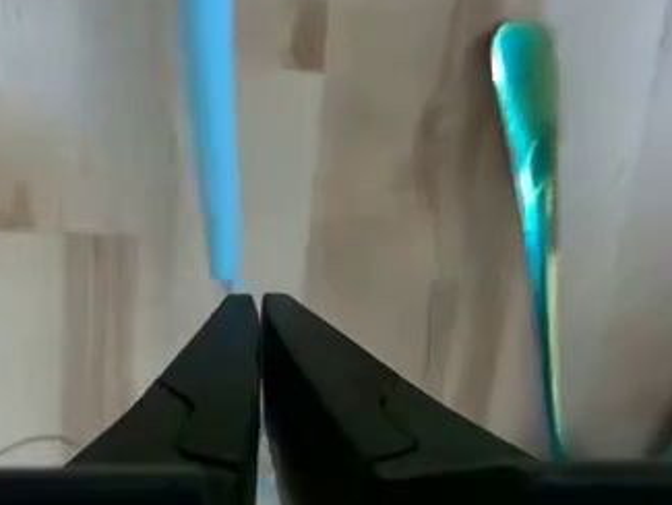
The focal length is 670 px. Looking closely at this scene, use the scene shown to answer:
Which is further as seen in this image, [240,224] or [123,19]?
[240,224]

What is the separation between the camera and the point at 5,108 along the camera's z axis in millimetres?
151

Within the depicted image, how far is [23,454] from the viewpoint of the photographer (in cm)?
17.5

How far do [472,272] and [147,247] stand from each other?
88 mm

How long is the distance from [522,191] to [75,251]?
4.60 inches

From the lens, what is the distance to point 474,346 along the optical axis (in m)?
0.200

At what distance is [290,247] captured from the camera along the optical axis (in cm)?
17.9

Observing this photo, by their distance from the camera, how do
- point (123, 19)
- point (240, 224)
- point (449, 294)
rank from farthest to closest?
point (449, 294)
point (240, 224)
point (123, 19)

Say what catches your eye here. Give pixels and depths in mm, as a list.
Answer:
- blue-handled utensil (211, 77): 162 mm

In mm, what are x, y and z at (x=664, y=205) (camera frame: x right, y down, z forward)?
(88, -13, 203)

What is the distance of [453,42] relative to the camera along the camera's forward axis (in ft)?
0.577

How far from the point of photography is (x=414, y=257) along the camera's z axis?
18.9 cm

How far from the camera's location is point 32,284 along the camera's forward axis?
0.163 m

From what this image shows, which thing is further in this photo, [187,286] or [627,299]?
[627,299]

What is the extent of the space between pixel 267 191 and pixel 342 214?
21mm

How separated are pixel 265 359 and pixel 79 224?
0.092 meters

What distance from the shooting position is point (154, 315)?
0.571 feet

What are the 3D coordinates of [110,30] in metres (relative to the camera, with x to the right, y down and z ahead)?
(-0.054, -0.053, 0.153)
